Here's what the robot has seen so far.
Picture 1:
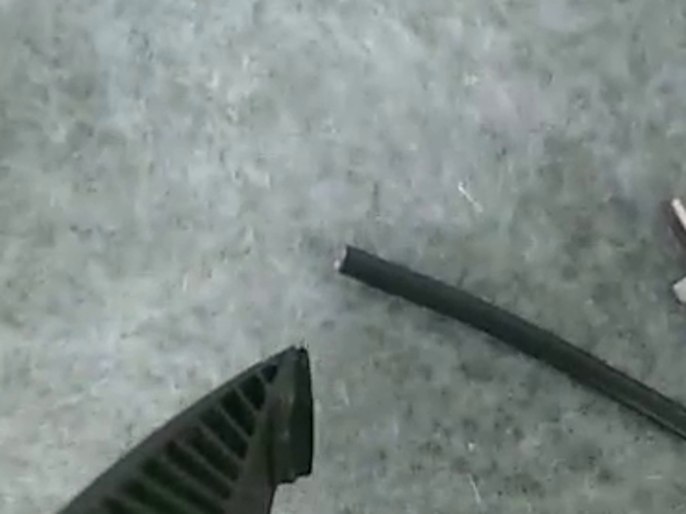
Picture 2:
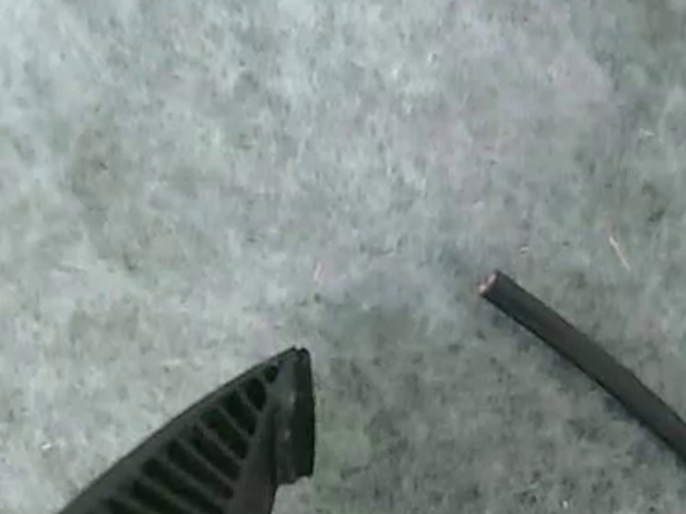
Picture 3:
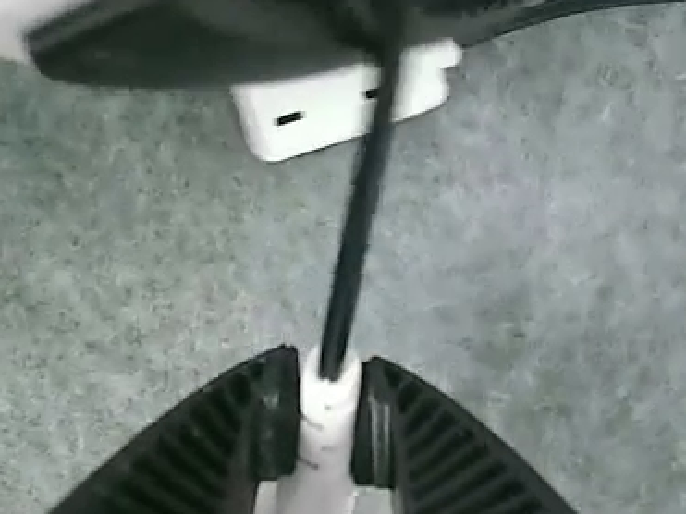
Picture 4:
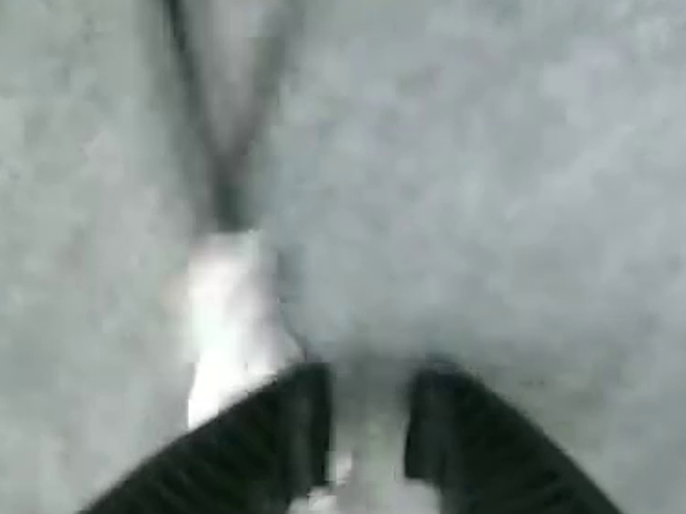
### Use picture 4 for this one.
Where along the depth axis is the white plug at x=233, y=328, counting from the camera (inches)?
I'd say 4.6 inches.

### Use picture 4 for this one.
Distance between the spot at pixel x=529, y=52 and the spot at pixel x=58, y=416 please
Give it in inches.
About 3.6 inches, straight-line.

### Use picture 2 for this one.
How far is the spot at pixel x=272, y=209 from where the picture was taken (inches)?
That's 5.7 inches.

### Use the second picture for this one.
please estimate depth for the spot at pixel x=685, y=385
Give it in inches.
Estimated at 6.1 inches.

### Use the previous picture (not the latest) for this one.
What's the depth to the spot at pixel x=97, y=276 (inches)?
The spot at pixel x=97, y=276 sits about 8.5 inches away.

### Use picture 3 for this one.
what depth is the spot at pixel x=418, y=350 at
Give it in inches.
9.1 inches.

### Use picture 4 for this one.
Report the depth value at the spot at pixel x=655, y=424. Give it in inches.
4.4 inches, roughly.

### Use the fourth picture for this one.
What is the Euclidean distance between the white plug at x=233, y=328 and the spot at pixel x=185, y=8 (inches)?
Roughly 1.7 inches in a straight line.

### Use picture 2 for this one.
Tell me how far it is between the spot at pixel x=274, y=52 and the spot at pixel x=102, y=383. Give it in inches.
Roughly 2.5 inches in a straight line.

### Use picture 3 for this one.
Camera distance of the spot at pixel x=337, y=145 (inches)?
It's 8.6 inches away.

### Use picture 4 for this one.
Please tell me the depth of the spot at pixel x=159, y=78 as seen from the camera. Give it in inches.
Maybe 3.9 inches.

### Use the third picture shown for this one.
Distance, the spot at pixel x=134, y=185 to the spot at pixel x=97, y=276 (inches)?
roughly 1.0 inches

